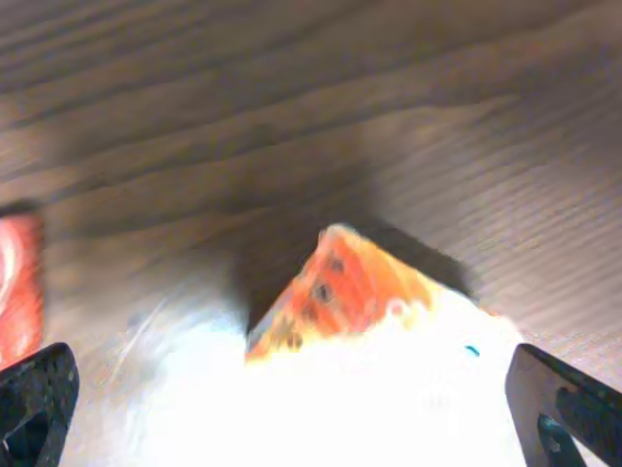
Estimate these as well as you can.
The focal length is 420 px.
What's the range from the camera to point column 533, row 267?
[1] 9.0in [2] 13.0in [3] 6.2in
-> [3] 6.2in
Check whether the distance from the camera to point column 84, row 231 is below 11in.
[1] Yes [2] No
-> [1] Yes
Please report the distance between the lens and point column 12, row 21.
[1] 5.4in [2] 3.8in
-> [1] 5.4in
Need the closer of point column 258, row 78 and point column 395, row 341 to the camera.
[1] point column 258, row 78 [2] point column 395, row 341
-> [2] point column 395, row 341
If you measured straight from point column 533, row 267 to point column 112, row 244 with a ruler, what would you get?
[1] 12.8in [2] 6.0in
-> [2] 6.0in
depth of point column 82, row 261
[1] 57.3in [2] 5.5in [3] 12.0in [4] 26.3in
-> [2] 5.5in
Report the depth value at point column 112, row 244.
[1] 2.7in [2] 1.4in [3] 5.6in
-> [3] 5.6in
dist point column 12, row 21 to point column 395, row 341?
[1] 3.0in [2] 2.0in [3] 4.4in [4] 6.5in
-> [4] 6.5in
